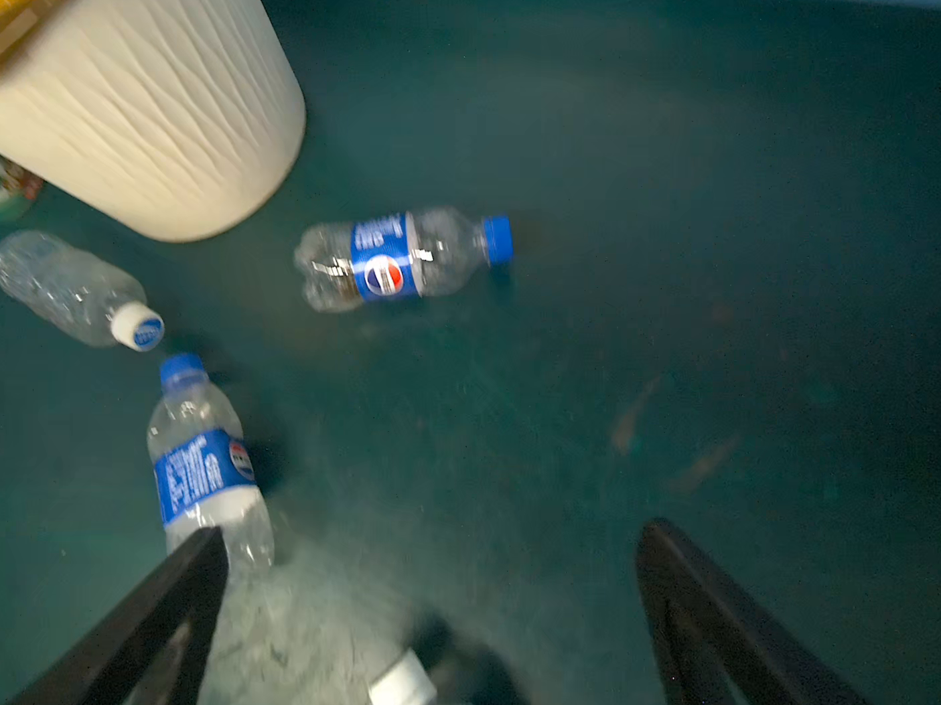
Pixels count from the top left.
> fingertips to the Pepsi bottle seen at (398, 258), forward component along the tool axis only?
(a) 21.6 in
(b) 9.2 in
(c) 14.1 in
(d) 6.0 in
b
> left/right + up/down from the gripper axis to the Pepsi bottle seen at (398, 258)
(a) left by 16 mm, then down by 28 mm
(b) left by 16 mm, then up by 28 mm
a
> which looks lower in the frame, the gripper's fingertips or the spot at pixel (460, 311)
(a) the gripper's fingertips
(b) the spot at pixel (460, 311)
a
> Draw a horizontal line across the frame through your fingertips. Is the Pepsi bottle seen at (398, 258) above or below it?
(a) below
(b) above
b
